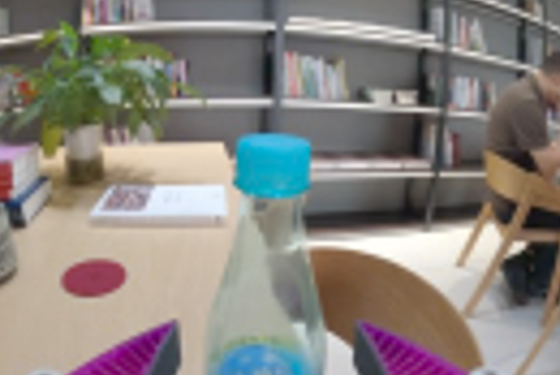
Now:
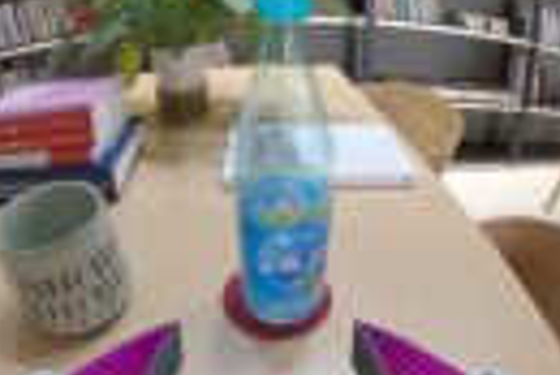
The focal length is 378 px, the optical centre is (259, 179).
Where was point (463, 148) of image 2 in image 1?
[378, 216]
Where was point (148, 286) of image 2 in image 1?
[28, 268]
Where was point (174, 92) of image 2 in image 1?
[77, 160]
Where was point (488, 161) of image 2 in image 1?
[404, 226]
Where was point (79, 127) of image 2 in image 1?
[4, 175]
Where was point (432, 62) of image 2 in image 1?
[344, 137]
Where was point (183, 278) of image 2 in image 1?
[48, 265]
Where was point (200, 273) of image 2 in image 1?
[58, 263]
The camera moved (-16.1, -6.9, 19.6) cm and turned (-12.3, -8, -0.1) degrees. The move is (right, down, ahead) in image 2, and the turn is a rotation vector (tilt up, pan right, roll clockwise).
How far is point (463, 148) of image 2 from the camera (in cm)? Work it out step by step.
Match in image 1: (378, 216)
Lens distortion: too large to triangulate
Depth by eye: about 223.3 cm
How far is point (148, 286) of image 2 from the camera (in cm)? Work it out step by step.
Match in image 1: (28, 268)
Lens distortion: too large to triangulate
Depth by eye: about 30.2 cm
